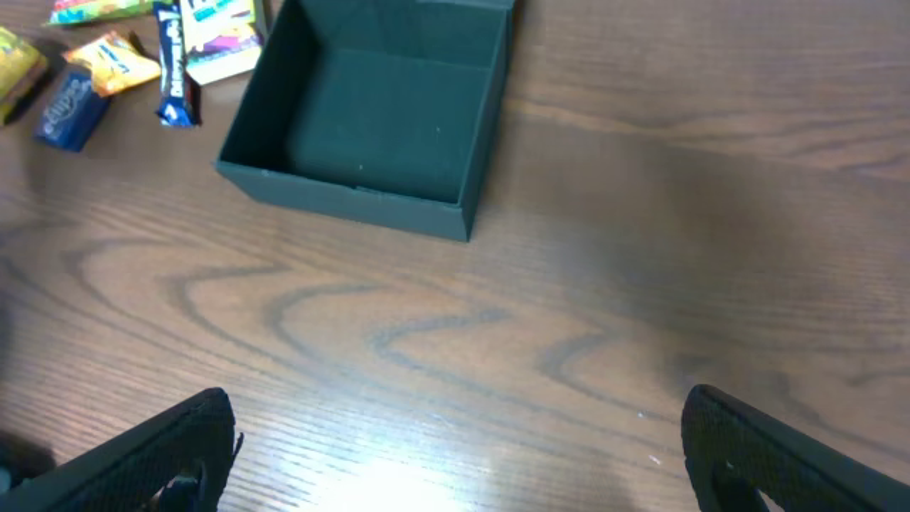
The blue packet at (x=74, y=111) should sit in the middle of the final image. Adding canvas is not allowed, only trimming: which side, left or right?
Right.

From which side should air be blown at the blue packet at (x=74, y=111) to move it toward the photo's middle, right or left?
Left.

